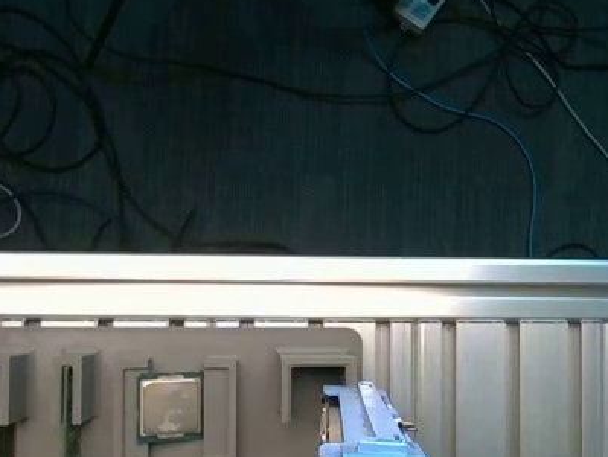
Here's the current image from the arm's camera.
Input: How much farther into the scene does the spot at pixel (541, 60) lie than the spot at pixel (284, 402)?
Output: ~38.0 inches.
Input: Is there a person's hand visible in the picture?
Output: No, there is no hand in view.
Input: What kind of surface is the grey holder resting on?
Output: A ribbed, silvery metal surface
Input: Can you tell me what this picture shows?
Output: A grey holder with a square metal-topped chip and a light blue part beside it sits on a ribbed metal surface, with tangled cables on a dark floor beyond.
